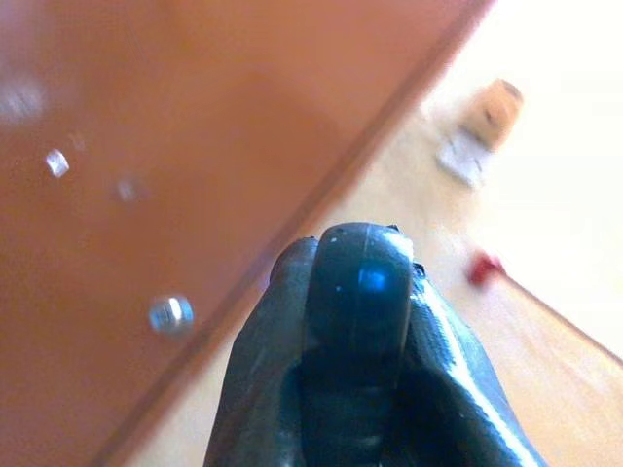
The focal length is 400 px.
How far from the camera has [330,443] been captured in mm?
62

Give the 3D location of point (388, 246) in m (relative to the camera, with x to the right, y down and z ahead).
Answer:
(0.013, 0.003, 0.065)

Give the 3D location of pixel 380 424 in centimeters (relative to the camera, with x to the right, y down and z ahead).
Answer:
(1.1, 3.1, 6.3)

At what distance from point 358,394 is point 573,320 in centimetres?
62.4

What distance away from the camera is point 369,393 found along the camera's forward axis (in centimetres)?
6.2

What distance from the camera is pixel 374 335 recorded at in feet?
0.198

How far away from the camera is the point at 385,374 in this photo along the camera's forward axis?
2.41 inches

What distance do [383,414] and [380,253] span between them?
0.026 metres

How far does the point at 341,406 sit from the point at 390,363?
10mm

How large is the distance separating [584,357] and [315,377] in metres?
0.630

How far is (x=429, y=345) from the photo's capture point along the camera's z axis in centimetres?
6.1

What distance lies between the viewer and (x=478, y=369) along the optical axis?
0.200ft

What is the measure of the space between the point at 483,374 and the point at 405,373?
0.039 ft

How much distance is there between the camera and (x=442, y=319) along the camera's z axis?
0.066 m

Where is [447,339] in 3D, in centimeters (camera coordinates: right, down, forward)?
(2.1, 1.8, 6.3)

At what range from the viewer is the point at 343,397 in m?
0.061

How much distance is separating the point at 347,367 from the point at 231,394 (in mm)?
18

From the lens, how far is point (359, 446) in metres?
0.062
